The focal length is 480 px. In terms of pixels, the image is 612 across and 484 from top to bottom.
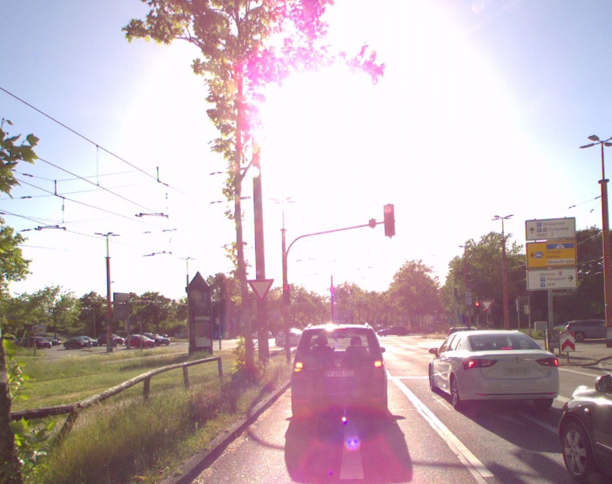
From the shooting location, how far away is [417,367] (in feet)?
58.7

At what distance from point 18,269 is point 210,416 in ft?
99.6

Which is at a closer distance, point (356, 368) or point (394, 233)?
point (356, 368)

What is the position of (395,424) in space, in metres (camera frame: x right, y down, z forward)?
(1.42, 2.84, 7.16)

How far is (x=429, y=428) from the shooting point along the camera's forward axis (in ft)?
22.4

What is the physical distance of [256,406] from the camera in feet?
27.7

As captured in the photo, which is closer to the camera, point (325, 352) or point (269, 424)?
point (269, 424)

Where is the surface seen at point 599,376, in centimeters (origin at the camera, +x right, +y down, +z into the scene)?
(259, 116, 394)

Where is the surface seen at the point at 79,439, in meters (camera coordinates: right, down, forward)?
(-2.23, 1.92, 4.60)

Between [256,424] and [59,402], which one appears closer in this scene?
[59,402]

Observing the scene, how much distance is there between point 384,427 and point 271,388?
443cm

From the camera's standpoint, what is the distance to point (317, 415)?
320 inches

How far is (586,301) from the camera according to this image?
205 feet

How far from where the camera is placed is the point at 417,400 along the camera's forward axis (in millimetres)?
9484

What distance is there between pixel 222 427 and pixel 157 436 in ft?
3.08

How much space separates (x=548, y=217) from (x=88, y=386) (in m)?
20.3

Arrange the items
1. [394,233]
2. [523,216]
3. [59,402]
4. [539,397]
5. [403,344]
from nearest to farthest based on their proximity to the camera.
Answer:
[59,402] → [539,397] → [394,233] → [523,216] → [403,344]

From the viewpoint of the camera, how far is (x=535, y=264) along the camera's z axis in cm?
2179

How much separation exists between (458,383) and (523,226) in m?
16.0

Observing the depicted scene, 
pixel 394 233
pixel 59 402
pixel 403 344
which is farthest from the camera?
pixel 403 344

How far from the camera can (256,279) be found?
14909 mm

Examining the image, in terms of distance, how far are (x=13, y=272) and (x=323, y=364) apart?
28.7m

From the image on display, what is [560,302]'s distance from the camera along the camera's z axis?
2700 inches
